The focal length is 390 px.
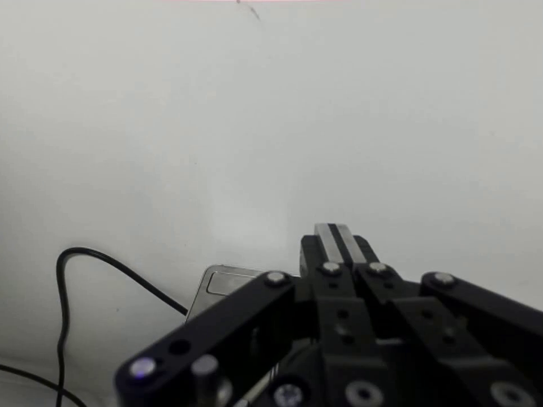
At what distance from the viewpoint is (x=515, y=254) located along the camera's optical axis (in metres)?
0.344

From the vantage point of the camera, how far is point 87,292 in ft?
1.465

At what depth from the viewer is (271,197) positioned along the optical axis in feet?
1.125

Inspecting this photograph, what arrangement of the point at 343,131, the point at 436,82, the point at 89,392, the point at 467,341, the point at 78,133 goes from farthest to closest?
the point at 89,392 → the point at 78,133 → the point at 343,131 → the point at 436,82 → the point at 467,341

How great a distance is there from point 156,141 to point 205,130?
0.150ft

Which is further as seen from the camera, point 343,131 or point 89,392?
point 89,392

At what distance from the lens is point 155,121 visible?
31.7cm

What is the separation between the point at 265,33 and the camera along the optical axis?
27.1 cm

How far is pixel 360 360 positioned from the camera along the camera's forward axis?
80 mm

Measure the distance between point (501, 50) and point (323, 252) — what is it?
0.694 feet

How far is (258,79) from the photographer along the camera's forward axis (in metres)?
0.289

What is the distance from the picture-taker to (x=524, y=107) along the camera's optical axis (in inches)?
10.96

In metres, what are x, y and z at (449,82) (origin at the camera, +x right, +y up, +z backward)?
(0.123, 0.084, -0.275)

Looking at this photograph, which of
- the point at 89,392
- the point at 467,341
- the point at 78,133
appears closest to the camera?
the point at 467,341

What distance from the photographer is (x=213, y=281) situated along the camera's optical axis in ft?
1.158

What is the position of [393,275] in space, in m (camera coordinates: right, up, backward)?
(0.040, -0.023, -0.128)

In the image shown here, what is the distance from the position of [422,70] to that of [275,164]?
128mm

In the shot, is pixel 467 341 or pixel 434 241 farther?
pixel 434 241

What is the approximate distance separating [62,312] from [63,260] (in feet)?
0.299

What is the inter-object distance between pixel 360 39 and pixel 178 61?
0.132 meters

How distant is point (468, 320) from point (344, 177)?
0.719 feet

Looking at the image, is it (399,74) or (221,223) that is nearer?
(399,74)

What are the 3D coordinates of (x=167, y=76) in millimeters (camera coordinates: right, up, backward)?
(-81, 98, -296)
